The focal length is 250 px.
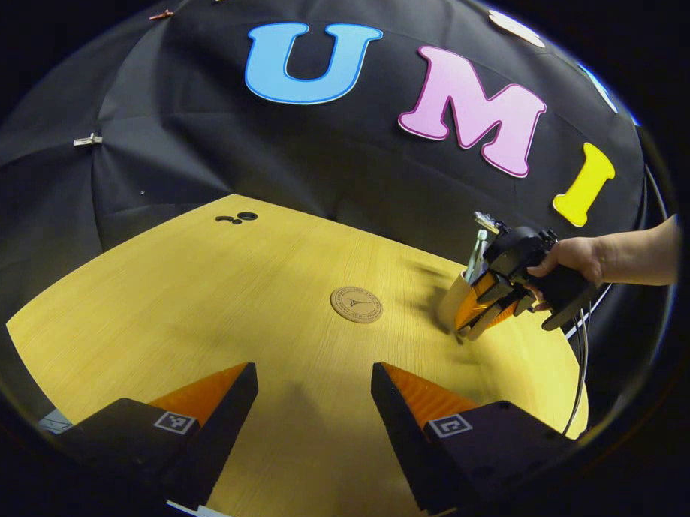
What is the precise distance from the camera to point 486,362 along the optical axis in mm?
325

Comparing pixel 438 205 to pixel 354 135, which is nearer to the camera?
pixel 354 135

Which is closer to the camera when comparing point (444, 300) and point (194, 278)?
point (194, 278)

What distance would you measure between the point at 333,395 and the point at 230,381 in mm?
161

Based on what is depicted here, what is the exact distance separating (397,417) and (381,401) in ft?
0.100

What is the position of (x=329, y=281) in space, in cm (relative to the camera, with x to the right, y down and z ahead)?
(-2.8, 4.6, 42.9)

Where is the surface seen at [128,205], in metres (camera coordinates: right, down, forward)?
(-0.638, -0.187, 0.487)

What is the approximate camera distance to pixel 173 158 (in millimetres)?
509

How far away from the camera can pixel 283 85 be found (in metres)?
0.406

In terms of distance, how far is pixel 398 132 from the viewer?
48.0cm

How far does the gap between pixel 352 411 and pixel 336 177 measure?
569 mm

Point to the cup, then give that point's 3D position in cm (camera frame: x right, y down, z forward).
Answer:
[453,309], at (18.7, 9.7, 37.6)

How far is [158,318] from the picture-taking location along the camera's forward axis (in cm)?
23.3

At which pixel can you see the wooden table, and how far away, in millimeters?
(177, 309), 259 millimeters

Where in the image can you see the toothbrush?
(479, 244)

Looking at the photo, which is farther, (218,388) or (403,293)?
(403,293)

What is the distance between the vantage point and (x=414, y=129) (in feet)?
1.533

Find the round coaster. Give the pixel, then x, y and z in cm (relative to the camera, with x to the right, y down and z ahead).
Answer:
(357, 305), at (2.1, 8.6, 38.7)

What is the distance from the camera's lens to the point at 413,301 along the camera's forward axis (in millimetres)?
441

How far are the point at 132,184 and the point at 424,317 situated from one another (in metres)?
0.848

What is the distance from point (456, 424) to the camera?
0.068m
